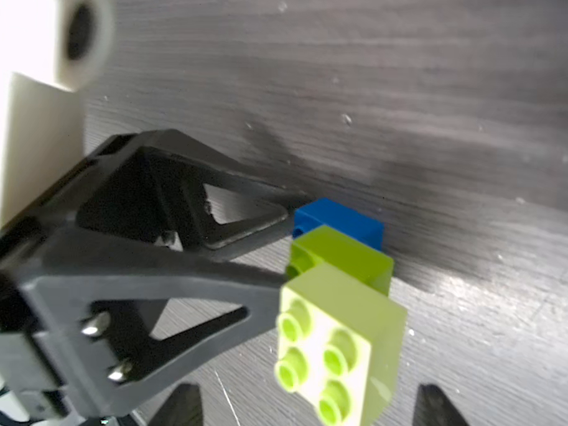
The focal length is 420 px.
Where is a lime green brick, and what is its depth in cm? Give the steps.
Position in the image: (339, 324)
Edge pixels: (278, 315), (396, 384)
Span in the image = sqrt((396 - 278)**2 + (384 - 315)**2) = 137 px
True span ~ 3.8 cm
Distance = focal length * true span / span in the image = 420 * 3.8 / 137 = 11.6 cm
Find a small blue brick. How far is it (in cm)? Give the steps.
Position in the image: (356, 226)
Edge pixels: (294, 216), (384, 228)
Span in the image = sqrt((384 - 294)**2 + (228 - 216)**2) = 91 px
True span ~ 3.7 cm
Distance = focal length * true span / span in the image = 420 * 3.7 / 91 = 17.1 cm
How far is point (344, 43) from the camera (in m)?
0.159
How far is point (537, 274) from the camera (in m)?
0.128
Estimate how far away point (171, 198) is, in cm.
19.8
